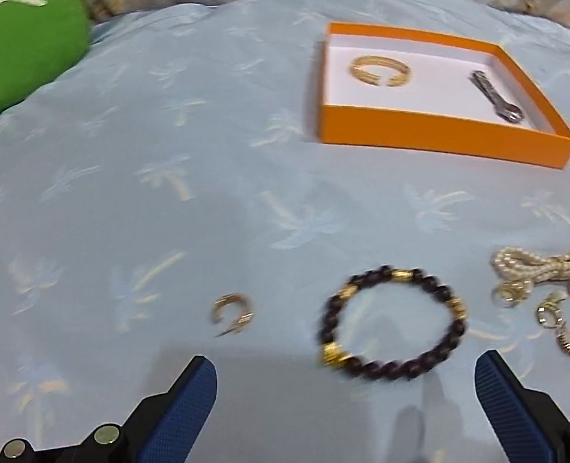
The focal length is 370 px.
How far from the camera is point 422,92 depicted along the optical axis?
31.4 cm

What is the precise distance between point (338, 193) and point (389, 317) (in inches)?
3.44

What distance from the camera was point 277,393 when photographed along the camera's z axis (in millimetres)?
140

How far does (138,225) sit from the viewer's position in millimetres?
209

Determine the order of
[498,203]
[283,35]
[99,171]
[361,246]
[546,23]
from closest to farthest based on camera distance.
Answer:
[361,246]
[498,203]
[99,171]
[283,35]
[546,23]

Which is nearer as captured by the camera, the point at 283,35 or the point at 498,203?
the point at 498,203

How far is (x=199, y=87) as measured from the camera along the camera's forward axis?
0.324 m

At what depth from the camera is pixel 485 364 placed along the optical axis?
9.5 centimetres

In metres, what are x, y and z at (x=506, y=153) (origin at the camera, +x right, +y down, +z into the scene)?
(0.165, -0.062, 0.240)

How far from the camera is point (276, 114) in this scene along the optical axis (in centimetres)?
28.7

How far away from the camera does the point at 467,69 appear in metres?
0.356

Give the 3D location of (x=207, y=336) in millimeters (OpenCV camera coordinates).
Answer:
(-36, 46, 160)

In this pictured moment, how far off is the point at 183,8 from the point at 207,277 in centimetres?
46.3

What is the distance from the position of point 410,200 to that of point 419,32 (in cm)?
26.6

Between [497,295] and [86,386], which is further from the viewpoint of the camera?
[497,295]

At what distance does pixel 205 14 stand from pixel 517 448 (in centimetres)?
54.5

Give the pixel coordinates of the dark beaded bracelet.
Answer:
(394, 324)

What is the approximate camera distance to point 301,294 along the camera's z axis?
0.569 feet
